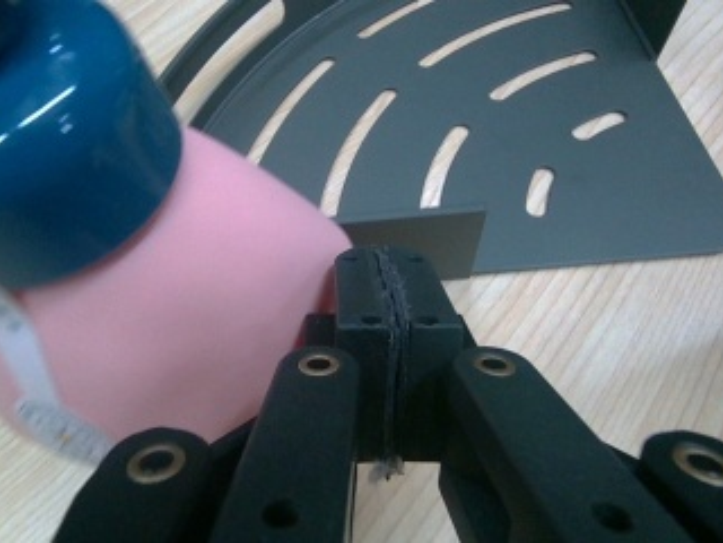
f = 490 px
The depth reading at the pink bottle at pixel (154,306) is 8.7 centimeters.
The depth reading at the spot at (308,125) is 22.7 centimeters.
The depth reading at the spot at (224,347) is 8.3 centimeters.
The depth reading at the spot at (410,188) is 20.4 centimeters.
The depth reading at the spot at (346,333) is 8.0 centimeters.
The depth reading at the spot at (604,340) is 16.6 centimeters.
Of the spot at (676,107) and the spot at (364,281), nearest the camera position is the spot at (364,281).
